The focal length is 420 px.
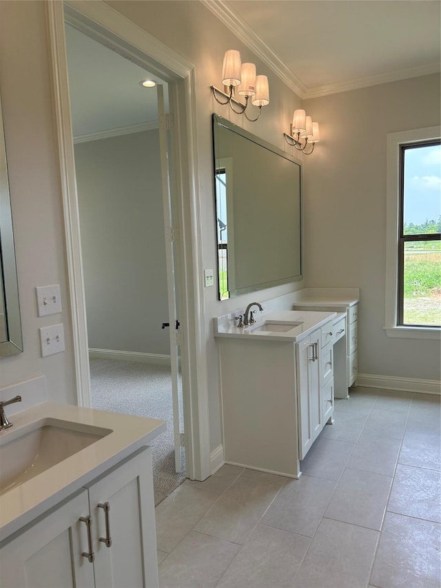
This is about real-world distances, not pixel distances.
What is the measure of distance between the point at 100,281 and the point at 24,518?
473 cm

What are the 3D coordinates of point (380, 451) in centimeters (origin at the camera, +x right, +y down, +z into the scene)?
(106, 104, 281)

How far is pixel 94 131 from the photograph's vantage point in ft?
16.7

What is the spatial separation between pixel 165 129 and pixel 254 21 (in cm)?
107

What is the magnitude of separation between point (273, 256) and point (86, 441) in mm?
2504

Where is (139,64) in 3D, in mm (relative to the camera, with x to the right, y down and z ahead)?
(-400, -1133, 2098)

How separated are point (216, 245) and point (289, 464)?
1.39 m

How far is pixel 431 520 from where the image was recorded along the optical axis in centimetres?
210

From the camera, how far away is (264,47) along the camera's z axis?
311cm

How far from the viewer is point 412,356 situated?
3.94 m

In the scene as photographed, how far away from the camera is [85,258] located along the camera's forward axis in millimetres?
5484

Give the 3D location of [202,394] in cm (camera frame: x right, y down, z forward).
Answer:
(-11, 60, 252)

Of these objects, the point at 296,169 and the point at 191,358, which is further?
the point at 296,169

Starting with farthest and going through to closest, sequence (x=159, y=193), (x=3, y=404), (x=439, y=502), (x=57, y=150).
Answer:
(x=159, y=193)
(x=439, y=502)
(x=57, y=150)
(x=3, y=404)

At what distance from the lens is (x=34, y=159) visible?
1426 millimetres

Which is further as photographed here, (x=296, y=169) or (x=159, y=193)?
(x=159, y=193)

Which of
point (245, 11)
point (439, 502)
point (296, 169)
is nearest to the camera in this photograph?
point (439, 502)

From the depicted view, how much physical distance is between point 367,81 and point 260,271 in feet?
6.87

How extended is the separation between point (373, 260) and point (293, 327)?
5.12ft

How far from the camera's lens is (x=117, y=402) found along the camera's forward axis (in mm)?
3977

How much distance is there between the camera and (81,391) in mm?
1595

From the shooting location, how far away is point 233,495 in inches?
92.9

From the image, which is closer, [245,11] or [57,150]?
[57,150]
